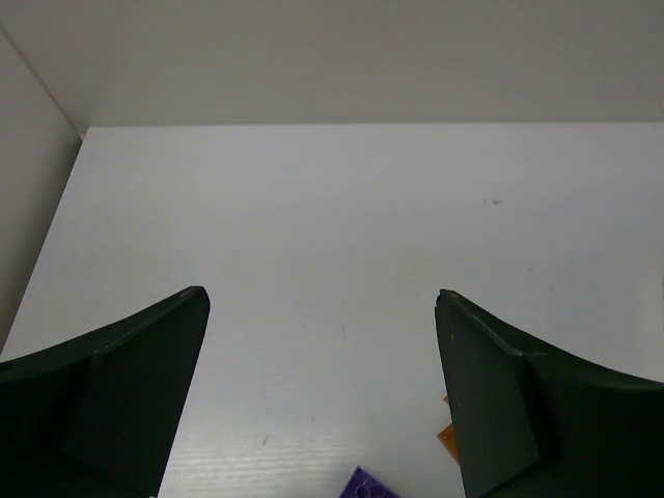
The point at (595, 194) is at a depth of 53 centimeters.
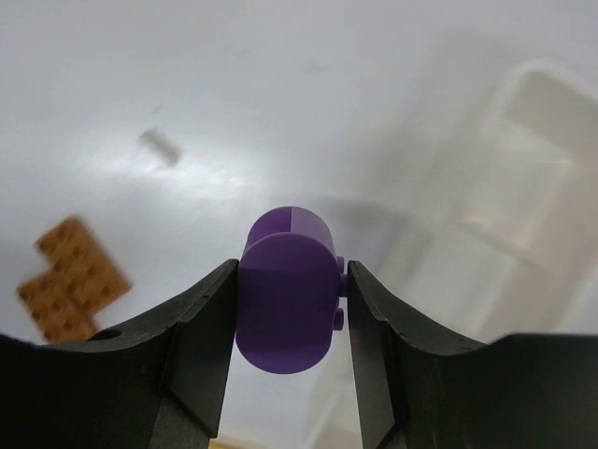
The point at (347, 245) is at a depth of 26 centimeters.
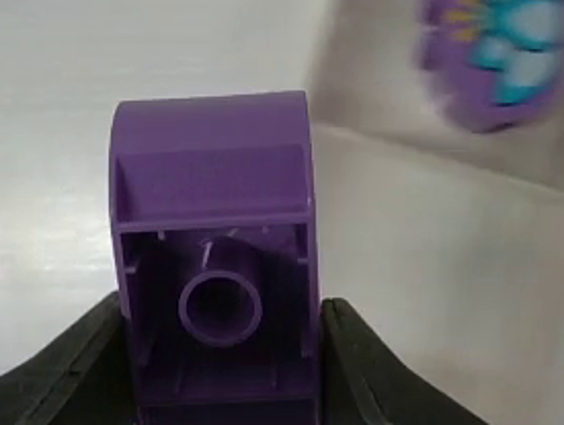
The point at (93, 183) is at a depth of 29 centimeters.
